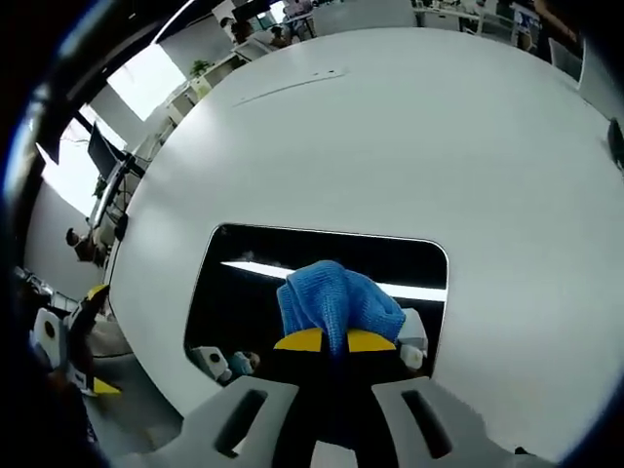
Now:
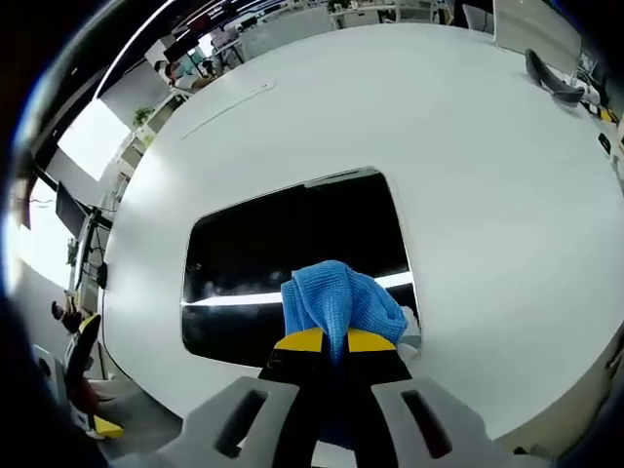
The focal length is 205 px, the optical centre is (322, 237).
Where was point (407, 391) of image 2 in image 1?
on the gripper
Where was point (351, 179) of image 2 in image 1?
[410, 247]
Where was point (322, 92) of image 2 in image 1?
[399, 100]
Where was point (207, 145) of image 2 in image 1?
[255, 126]
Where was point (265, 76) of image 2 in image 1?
[336, 60]
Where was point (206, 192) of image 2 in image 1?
[241, 187]
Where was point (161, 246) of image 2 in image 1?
[184, 228]
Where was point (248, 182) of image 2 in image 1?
[289, 196]
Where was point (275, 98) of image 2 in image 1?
[343, 91]
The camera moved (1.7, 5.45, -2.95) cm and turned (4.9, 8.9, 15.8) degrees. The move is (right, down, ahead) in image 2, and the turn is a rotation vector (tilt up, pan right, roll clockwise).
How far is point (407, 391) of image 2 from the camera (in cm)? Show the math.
Same point in image 1: it moves with the camera, so can't triangulate
Depth ~ 5.3 cm
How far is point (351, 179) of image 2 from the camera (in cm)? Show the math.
Same point in image 1: (410, 247)
Lens distortion: too large to triangulate
Depth ~ 17.2 cm
